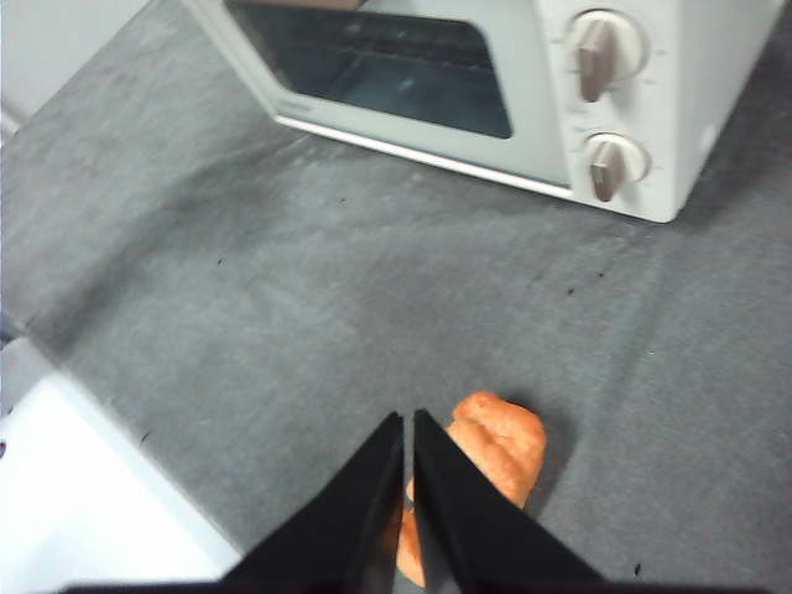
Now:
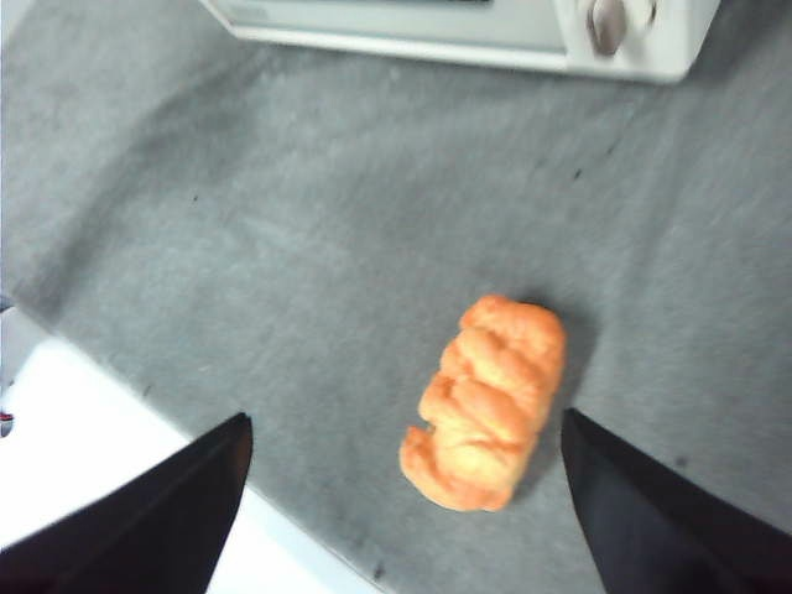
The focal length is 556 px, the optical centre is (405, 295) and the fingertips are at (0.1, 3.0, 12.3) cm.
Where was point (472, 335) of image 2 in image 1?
[463, 426]
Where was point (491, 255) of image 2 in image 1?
[487, 353]
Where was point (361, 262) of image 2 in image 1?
[367, 342]
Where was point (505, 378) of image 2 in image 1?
[490, 471]
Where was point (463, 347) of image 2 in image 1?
[454, 436]
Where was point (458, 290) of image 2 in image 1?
[453, 381]
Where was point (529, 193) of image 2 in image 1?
[525, 302]
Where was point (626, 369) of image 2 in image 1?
[597, 476]
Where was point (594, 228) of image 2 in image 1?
[581, 342]
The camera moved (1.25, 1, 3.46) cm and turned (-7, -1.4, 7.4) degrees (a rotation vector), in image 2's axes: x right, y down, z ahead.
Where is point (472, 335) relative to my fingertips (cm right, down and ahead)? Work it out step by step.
In image 1: (463, 426)
Lens distortion: small
With the camera's turn undone = (463, 426) rotated by (7, 1.4, -7.4) degrees = (487, 347)
Disparity in x = 487 - 472 = 15 px
Pixels from centre = 487 - 405 = 82 px
Depth = (focal length · move right - pixels from centre · move ahead) / disparity = (556 · 1.25 - 82 · 3.46) / 15 = (695 - 283.72) / 15 = 411.28 / 15 = 27.4 cm
Right of the camera = (x - centre x) · depth / focal length = (472 - 405) · 27.4 / 556 = 3.3 cm
Down from the camera = (y - centre y) · depth / focal length = (335 - 295) · 27.4 / 556 = 2.0 cm
Offset = (right, down, depth) - fingertips = (3.3, 2.0, 27.4) - (0.1, 3.0, 12.3) = (3.2, -1.0, 15.1) cm
Would closing now pinch that exact spot? no
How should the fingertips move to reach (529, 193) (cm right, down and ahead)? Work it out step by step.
In image 1: (525, 302)
Lens distortion: small
With the camera's turn undone = (525, 302) rotated by (7, 1.4, -7.4) degrees = (536, 217)
Disparity in y = 217 - 193 = 24 px
Pixels from centre = 217 - 295 = -78 px
Depth = (focal length · move down - pixels from centre · move ahead) / disparity = (556 · 1 - (-78) · 3.46) / 24 = (556 - (-269.88)) / 24 = 825.88 / 24 = 34.4 cm
Right of the camera = (x - centre x) · depth / focal length = (529 - 405) · 34.4 / 556 = 7.7 cm
Down from the camera = (y - centre y) · depth / focal length = (193 - 295) · 34.4 / 556 = -6.3 cm
Offset = (right, down, depth) - fingertips = (7.7, -6.3, 34.4) - (0.1, 3.0, 12.3) = (7.6, -9.3, 22.1) cm
Would closing now pinch that exact spot? no
